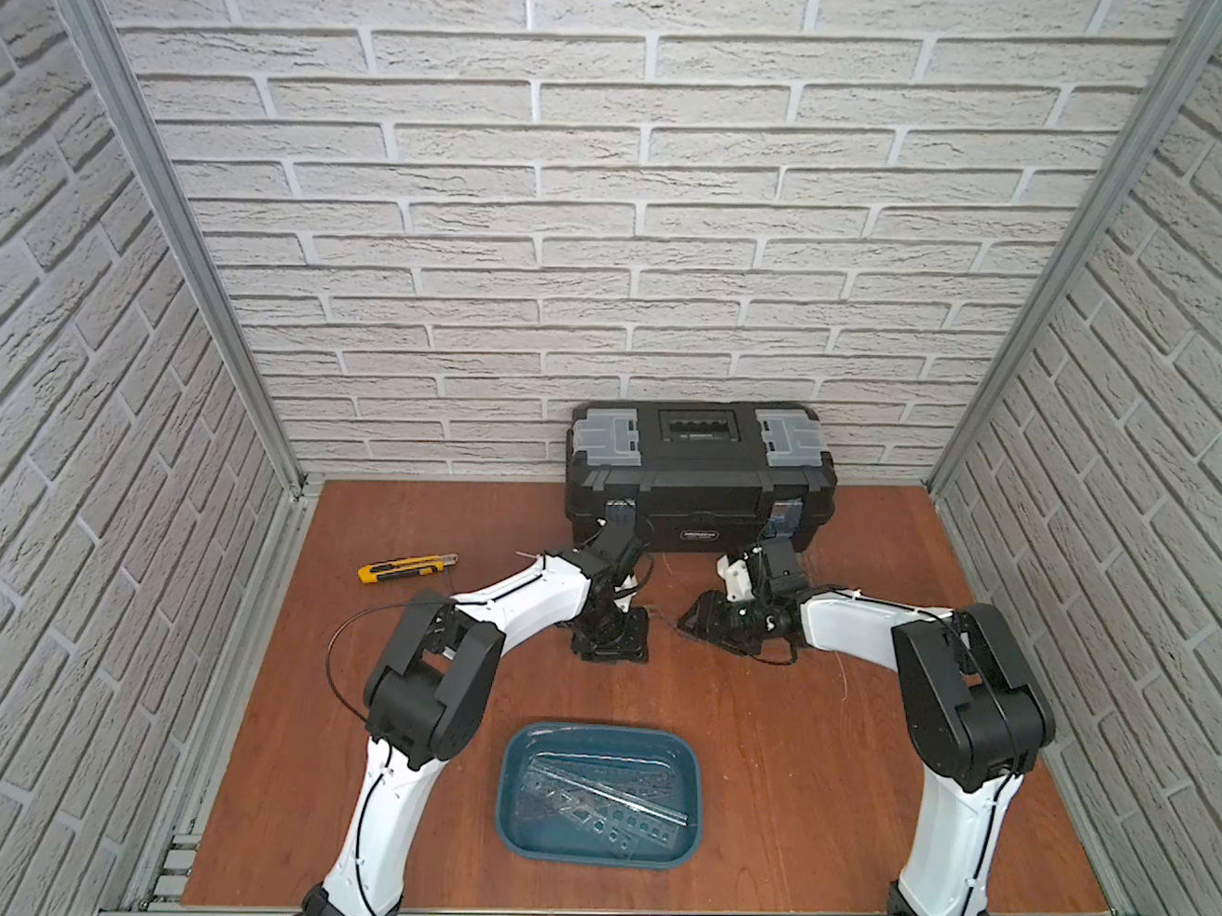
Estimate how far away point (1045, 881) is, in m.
0.815
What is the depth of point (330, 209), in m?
0.895
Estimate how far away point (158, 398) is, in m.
0.873
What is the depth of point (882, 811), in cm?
86.8
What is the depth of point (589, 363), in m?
1.082
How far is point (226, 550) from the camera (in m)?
1.049
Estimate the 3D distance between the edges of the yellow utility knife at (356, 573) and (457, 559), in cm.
16.2
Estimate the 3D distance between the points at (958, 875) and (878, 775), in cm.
29.5
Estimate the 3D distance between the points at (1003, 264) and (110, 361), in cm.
116.7
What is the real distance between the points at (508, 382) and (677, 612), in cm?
46.6
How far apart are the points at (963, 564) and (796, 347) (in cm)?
49.7
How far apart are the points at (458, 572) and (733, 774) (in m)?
0.522
